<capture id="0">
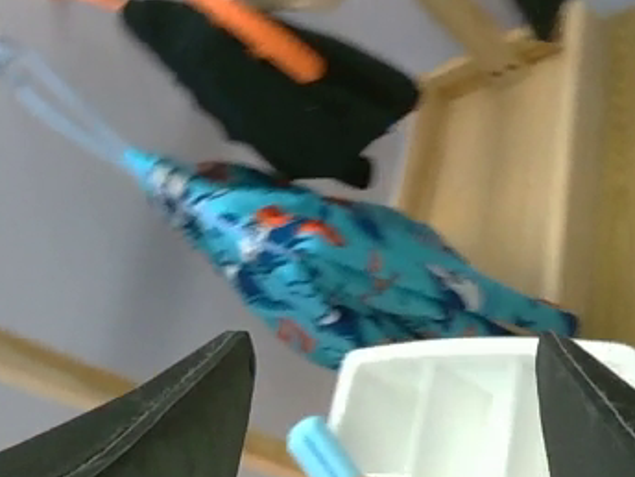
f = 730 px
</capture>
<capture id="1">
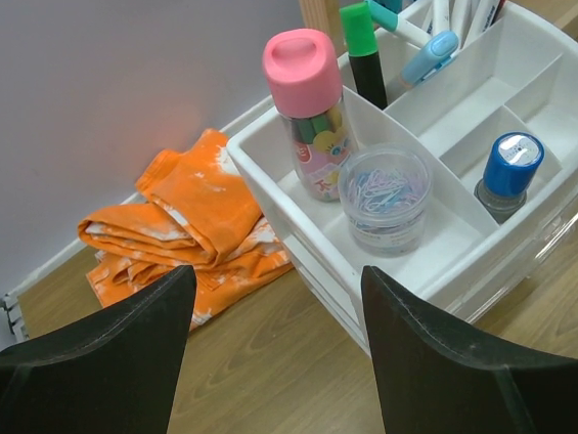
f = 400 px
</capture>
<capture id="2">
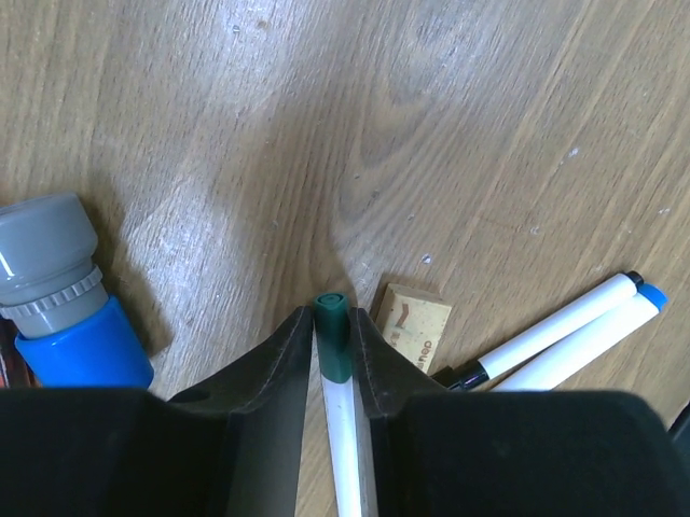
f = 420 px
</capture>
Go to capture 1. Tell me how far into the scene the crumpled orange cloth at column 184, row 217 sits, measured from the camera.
0.504 meters
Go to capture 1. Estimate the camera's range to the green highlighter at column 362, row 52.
0.285 meters
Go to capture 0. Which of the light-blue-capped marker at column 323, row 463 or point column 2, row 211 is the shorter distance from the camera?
the light-blue-capped marker at column 323, row 463
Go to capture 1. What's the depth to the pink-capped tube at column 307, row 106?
0.231 meters
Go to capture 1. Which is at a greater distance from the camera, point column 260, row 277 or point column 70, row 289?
point column 70, row 289
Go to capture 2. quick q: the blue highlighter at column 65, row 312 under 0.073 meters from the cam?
no
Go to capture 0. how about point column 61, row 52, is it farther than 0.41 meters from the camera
yes
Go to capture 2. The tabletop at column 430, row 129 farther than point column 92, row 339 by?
0.022 meters
